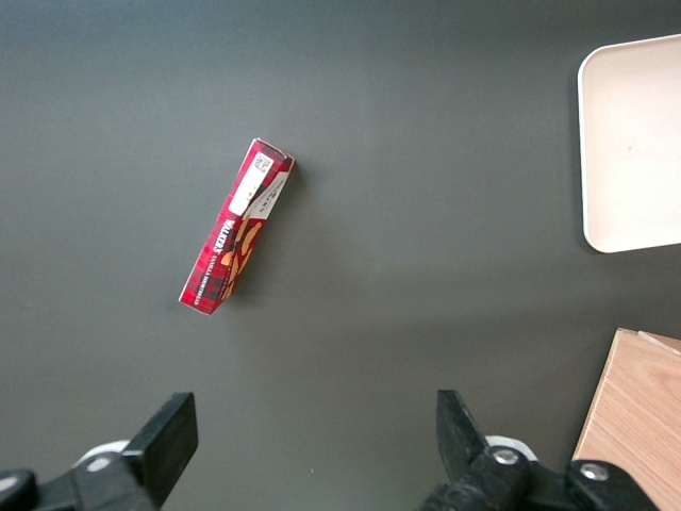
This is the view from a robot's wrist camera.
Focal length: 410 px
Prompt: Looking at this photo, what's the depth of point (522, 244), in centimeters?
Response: approx. 56.8 cm

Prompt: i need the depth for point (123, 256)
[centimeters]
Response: approx. 56.9 cm

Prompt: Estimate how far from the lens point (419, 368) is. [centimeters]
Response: approx. 59.9 cm

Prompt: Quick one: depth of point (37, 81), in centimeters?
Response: approx. 53.2 cm

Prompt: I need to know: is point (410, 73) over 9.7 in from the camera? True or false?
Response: true

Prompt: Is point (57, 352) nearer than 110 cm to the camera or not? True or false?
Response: true

